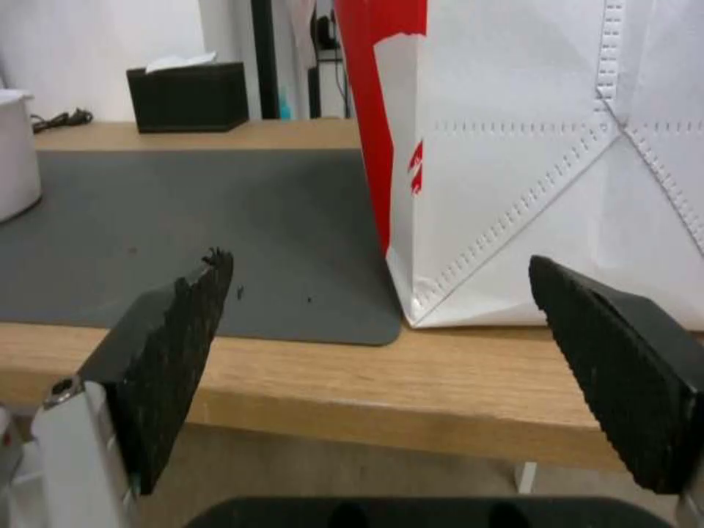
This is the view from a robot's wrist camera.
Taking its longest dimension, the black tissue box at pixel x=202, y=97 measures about 226 mm.
